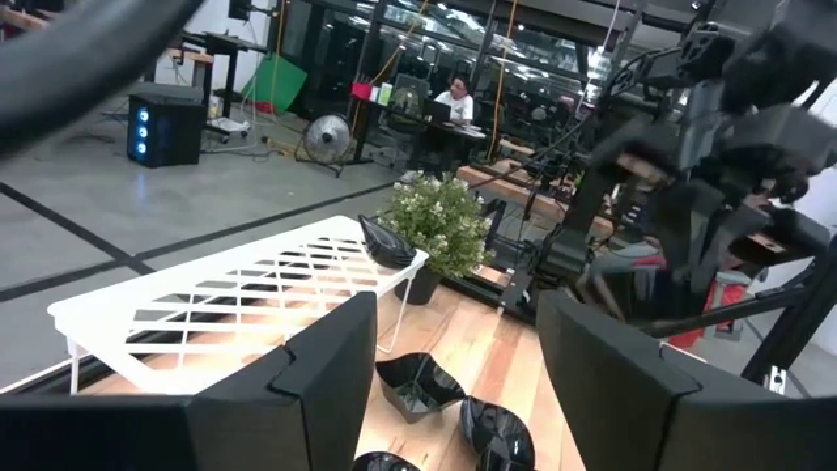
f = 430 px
Determine the axial distance between the fingertips and the squarish black dish near 420,386. (Unit: centimeters)
31.2
The squarish black dish near 420,386: left or right of the hand?
left
In the wrist camera, up or down from the end effector centerline, how far is the squarish black dish near 420,386? (Unit: centimeters) Count up as positive.
-27.6
